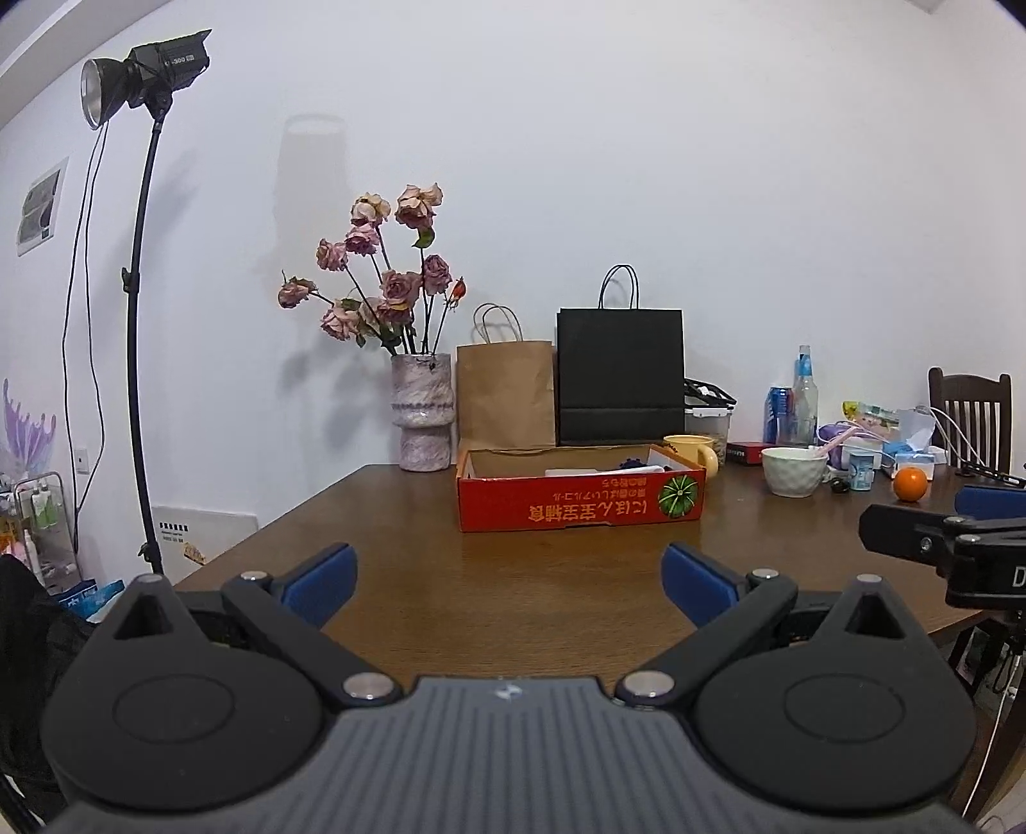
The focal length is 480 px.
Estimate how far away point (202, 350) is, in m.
1.097
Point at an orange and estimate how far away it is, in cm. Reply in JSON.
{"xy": [911, 485], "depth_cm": 57.3}
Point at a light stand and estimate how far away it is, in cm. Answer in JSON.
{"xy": [133, 385], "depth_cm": 76.2}
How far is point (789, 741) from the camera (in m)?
0.042
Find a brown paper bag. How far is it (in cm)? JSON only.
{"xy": [507, 392], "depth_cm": 99.7}
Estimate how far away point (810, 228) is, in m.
0.964
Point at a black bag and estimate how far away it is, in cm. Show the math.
Position in the image: (619, 379)
Edge pixels: (558, 356), (683, 352)
Size in pixels = sqrt((683 - 558)^2 + (356 - 352)^2) = 125 px
Real size: about 25.6 cm
Distance = focal length * real size / size in pixels = 480 * 25.6 / 125 = 98.3 cm
